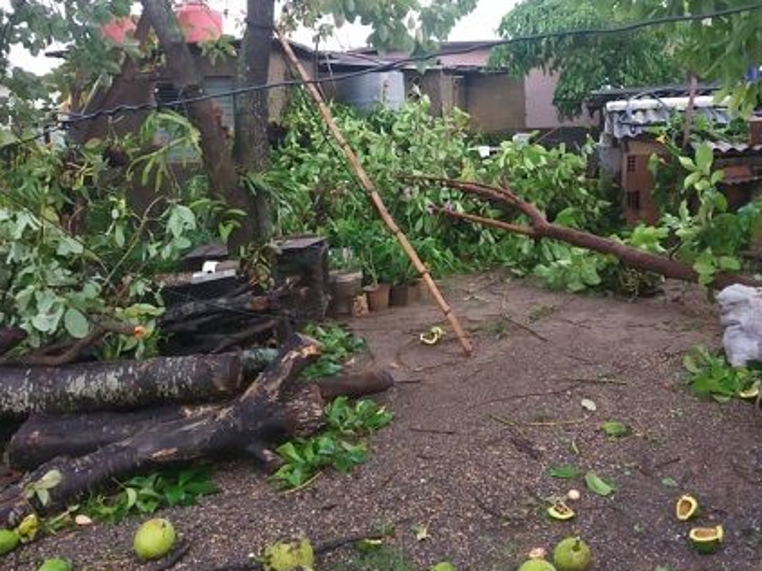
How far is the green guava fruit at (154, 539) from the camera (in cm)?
282.2
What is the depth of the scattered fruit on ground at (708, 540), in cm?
272.1
